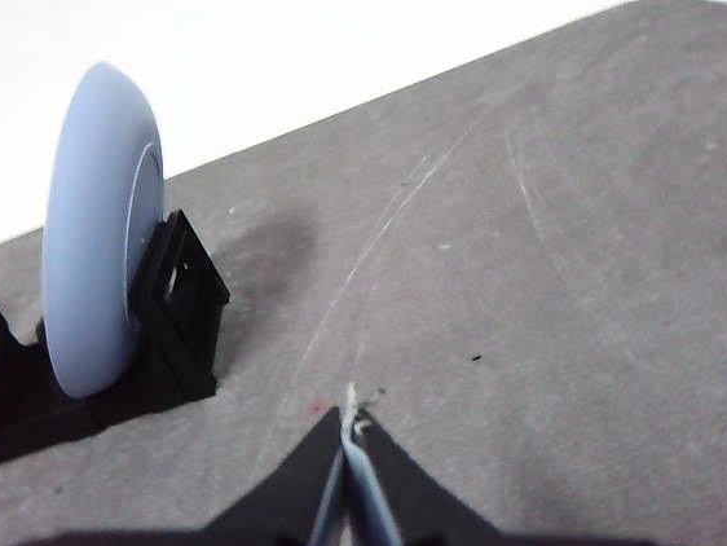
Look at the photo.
**Question:** how far forward must the claw go to be level with the blue plate located at (x=93, y=232)
(Unit: centimetres)
**Answer:** 15.5 centimeters.

**Question:** How much lateral travel brings the tool tip in line with the blue plate located at (x=93, y=232), in centimetres?
**Answer:** Left: 12.0 centimeters.

